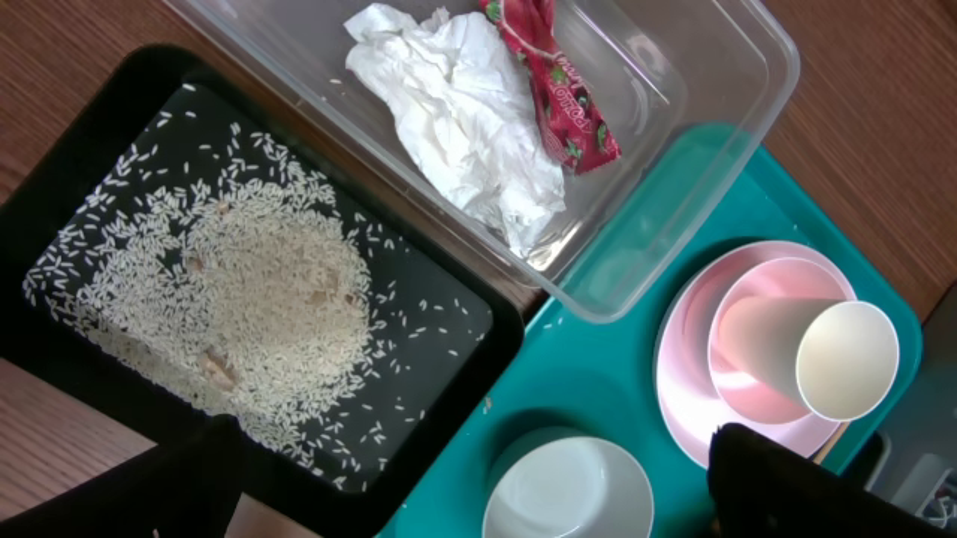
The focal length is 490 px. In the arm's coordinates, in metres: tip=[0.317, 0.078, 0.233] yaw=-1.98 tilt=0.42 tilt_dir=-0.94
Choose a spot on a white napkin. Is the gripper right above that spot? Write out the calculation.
White napkin: at (437, 66)
Going straight down, the gripper lands at: (399, 286)
Offset right in the picture ≈ 0.020 m
Offset up in the picture ≈ 0.135 m
Picture right, in the arm's axes = (cos(yaw), sin(yaw)) = (cos(-1.98), sin(-1.98)) = (-0.398, -0.917)
Picture up, in the arm's axes = (-sin(yaw), cos(yaw)) = (0.917, -0.398)
Move = offset right × picture right + offset up × picture up = 0.020 × (-0.398, -0.917) + 0.135 × (0.917, -0.398) = (0.116, -0.072) m
New position = tip + move = (0.317, 0.078) + (0.116, -0.072) = (0.433, 0.006) m
Distance to move = √(0.116² + (-0.072)²) = 0.137 m
Lined up (within 0.02 m)? 0.137 ≥ 0.02, so no
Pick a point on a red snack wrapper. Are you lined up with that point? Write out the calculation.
Red snack wrapper: at (579, 142)
Going straight down, the gripper lands at: (399, 286)
Offset right in the picture ≈ 0.102 m
Offset up in the picture ≈ 0.091 m
Picture right, in the arm's axes = (cos(yaw), sin(yaw)) = (cos(-1.98), sin(-1.98)) = (-0.398, -0.917)
Picture up, in the arm's axes = (-sin(yaw), cos(yaw)) = (0.917, -0.398)
Move = offset right × picture right + offset up × picture up = 0.102 × (-0.398, -0.917) + 0.091 × (0.917, -0.398) = (0.043, -0.130) m
New position = tip + move = (0.317, 0.078) + (0.043, -0.130) = (0.360, -0.052) m
Distance to move = √(0.043² + (-0.130)²) = 0.137 m
Lined up (within 0.02 m)? 0.137 ≥ 0.02, so no
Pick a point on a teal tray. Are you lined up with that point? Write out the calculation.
Teal tray: at (576, 381)
Going straight down, the gripper lands at: (399, 286)
Offset right in the picture ≈ 0.129 m
Offset up in the picture ≈ -0.074 m
Picture right, in the arm's axes = (cos(yaw), sin(yaw)) = (cos(-1.98), sin(-1.98)) = (-0.398, -0.917)
Picture up, in the arm's axes = (-sin(yaw), cos(yaw)) = (0.917, -0.398)
Move = offset right × picture right + offset up × picture up = 0.129 × (-0.398, -0.917) + (-0.074) × (0.917, -0.398) = (-0.119, -0.089) m
New position = tip + move = (0.317, 0.078) + (-0.119, -0.089) = (0.198, -0.011) m
Distance to move = √((-0.119)² + (-0.089)²) = 0.149 m
Lined up (within 0.02 m)? 0.149 ≥ 0.02, so no
